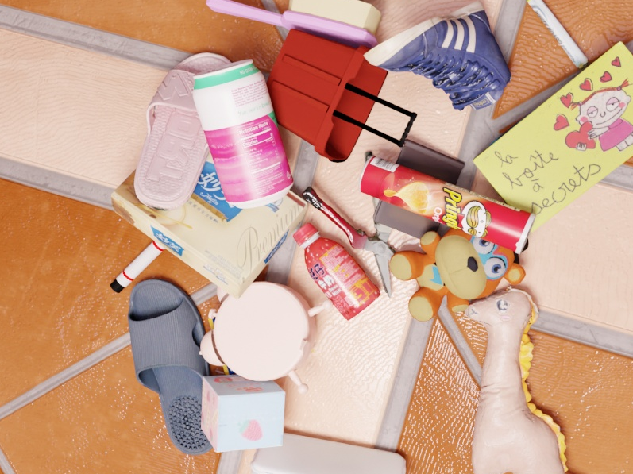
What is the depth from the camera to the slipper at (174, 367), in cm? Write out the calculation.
Edge pixels: (162, 279), (181, 451)
Physical span across the line of sight ≈ 24.3 cm
Span in pixels = √((181 - 162)² + (451 - 279)²) = 173 px
Focal length ≈ 730 px
Distance = focal length × physical span / span in pixels = 730 × 24.3 / 173 = 102.5 cm
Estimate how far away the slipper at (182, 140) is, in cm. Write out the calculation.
Edge pixels: (197, 54), (160, 210)
Physical span across the line of sight ≈ 20.5 cm
Span in pixels = √((197 - 160)² + (210 - 54)²) = 160 px
Distance = focal length × physical span / span in pixels = 730 × 20.5 / 160 = 93.5 cm
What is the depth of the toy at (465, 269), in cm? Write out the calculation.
Edge pixels: (408, 308), (517, 255)
Physical span across the line of sight ≈ 15.7 cm
Span in pixels = √((517 - 408)² + (308 - 255)²) = 121 px
Distance = focal length × physical span / span in pixels = 730 × 15.7 / 121 = 94.7 cm
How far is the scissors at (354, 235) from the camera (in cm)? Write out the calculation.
Edge pixels: (303, 190), (392, 291)
Physical span across the line of sight ≈ 18.1 cm
Span in pixels = √((392 - 303)² + (291 - 190)²) = 135 px
Distance = focal length × physical span / span in pixels = 730 × 18.1 / 135 = 97.9 cm
